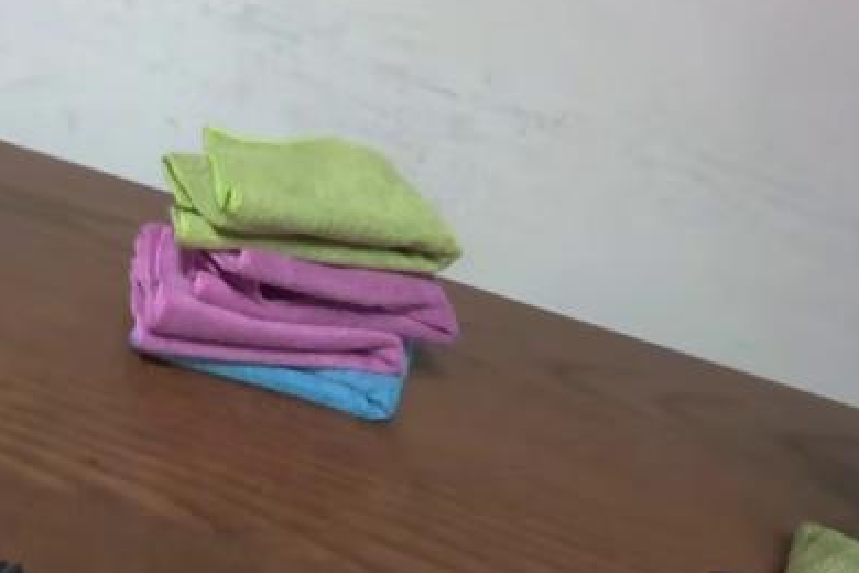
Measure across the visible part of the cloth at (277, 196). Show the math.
Actual size ≈ 15.2 cm
Edge pixels: (170, 187), (435, 211)
Apparent size = √((435 − 170)² + (211 − 187)²) = 266 px
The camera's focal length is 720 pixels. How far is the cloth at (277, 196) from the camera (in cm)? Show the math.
Depth = focal length × actual size / apparent size = 720 × 15.2 / 266 = 41.1 cm
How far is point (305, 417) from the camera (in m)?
0.399
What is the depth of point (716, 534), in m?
0.422
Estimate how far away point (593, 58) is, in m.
0.561
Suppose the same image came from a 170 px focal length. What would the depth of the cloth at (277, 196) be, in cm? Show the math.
Depth = focal length × actual size / apparent size = 170 × 15.2 / 266 = 9.7 cm
